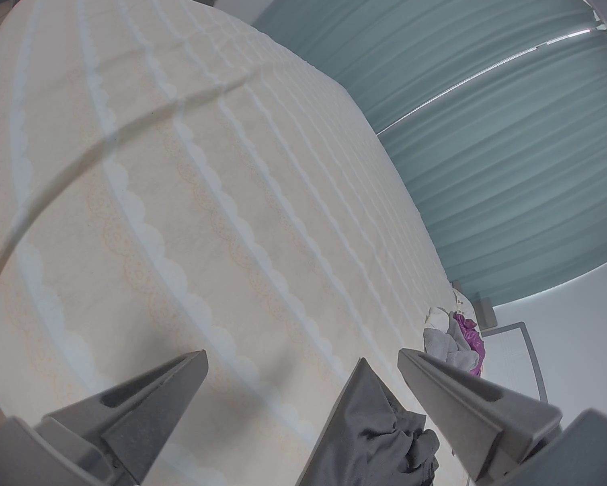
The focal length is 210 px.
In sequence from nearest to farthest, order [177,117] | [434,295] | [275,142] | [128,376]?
1. [128,376]
2. [177,117]
3. [275,142]
4. [434,295]

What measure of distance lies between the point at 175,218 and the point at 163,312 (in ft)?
0.229

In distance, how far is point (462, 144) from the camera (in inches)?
43.75

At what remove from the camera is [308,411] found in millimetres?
156

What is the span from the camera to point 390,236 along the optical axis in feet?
1.640

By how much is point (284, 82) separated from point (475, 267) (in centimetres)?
177.2

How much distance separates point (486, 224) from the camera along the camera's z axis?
3.944 ft

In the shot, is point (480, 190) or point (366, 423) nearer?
point (366, 423)

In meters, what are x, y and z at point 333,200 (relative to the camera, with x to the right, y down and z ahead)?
(0.049, -0.070, 0.337)

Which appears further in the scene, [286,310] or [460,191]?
[460,191]

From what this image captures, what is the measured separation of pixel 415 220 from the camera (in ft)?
3.037

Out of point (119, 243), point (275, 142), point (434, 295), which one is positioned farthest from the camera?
point (434, 295)

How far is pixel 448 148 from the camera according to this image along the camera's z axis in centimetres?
116.7

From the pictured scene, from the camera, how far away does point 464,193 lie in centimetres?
121.6

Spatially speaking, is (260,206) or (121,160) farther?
(260,206)

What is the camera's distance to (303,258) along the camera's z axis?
0.761 feet

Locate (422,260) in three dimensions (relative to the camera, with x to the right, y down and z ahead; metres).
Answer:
(0.447, 0.062, 0.716)

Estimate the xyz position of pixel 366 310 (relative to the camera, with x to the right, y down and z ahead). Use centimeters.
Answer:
(9.2, 9.8, 28.7)

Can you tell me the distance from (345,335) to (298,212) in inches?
6.30

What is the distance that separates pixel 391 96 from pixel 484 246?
4.163 feet

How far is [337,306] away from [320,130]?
374mm

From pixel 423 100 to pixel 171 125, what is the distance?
1.574m

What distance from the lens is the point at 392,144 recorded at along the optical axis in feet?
4.400
